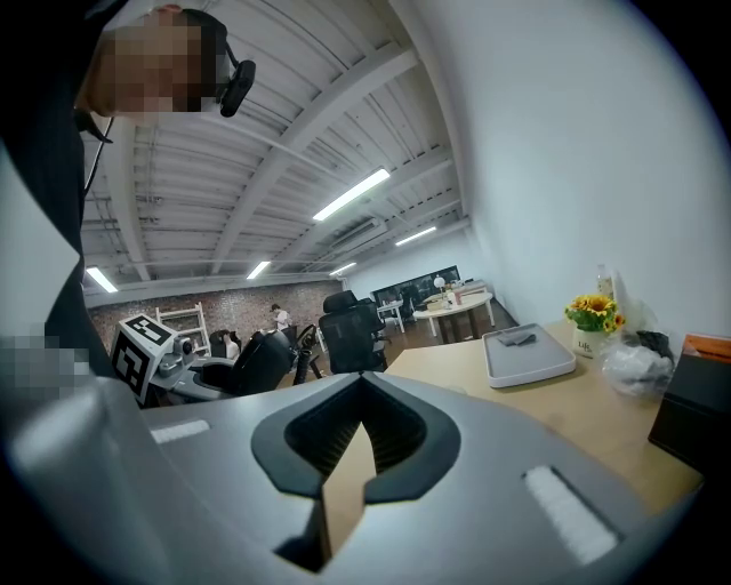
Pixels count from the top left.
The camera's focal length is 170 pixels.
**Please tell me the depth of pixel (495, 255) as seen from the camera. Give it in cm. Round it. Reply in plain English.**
From the viewpoint of this photo, pixel (495, 255) is 258 cm away.

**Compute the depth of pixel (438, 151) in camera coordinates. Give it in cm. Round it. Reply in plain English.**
The distance from the camera to pixel (438, 151) is 217 cm.

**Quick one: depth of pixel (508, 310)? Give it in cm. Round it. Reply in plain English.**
The camera sees pixel (508, 310) at a depth of 262 cm.

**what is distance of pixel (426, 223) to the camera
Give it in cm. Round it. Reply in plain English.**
The distance from the camera to pixel (426, 223) is 456 cm.

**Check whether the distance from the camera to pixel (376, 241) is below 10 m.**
yes

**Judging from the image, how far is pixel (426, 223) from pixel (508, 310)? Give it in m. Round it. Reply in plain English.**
Pixel (508, 310) lies at a distance from pixel (426, 223) of about 3.10 m.

